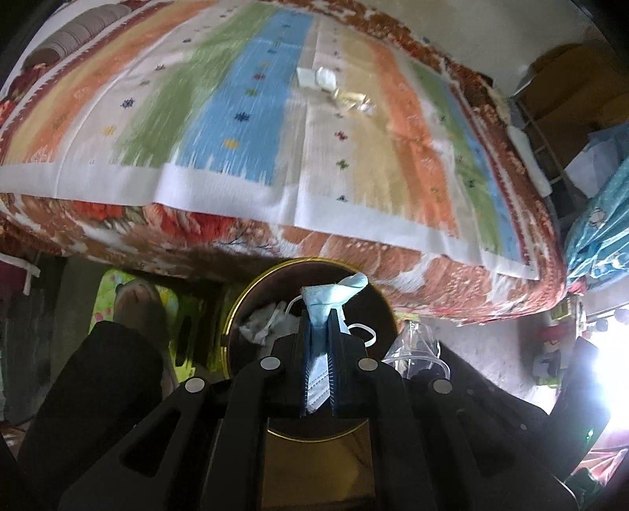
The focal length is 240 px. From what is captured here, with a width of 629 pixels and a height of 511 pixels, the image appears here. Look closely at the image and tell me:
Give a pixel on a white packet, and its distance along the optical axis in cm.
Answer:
(315, 77), 36.6 cm

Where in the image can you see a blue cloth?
(602, 220)

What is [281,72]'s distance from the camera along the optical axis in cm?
33.9

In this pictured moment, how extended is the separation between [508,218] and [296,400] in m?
0.684

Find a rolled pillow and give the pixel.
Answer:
(63,43)

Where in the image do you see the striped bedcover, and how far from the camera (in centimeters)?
(236, 118), 27.3 centimeters

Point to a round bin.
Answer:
(236, 307)

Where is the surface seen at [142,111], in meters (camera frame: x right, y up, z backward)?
(-0.246, 0.208, -0.221)

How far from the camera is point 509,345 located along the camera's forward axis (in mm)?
1270

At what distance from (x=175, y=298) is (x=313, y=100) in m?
0.488

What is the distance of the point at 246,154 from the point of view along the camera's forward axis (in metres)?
0.262

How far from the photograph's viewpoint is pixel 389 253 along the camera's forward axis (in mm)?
315

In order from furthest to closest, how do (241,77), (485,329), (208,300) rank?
(485,329) → (208,300) → (241,77)

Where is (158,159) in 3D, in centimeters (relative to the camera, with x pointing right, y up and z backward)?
(-18.4, 11.6, -21.7)

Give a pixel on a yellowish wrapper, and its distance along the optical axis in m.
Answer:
(354, 100), 0.345 m

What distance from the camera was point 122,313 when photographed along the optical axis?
1.174ft

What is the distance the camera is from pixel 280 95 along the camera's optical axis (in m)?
0.316

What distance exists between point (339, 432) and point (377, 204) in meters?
0.308

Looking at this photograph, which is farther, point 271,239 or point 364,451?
point 364,451

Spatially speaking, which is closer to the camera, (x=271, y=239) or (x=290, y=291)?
(x=271, y=239)

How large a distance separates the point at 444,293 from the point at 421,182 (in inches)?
7.83

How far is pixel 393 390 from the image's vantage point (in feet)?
0.202

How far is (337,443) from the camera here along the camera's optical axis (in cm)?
30.7
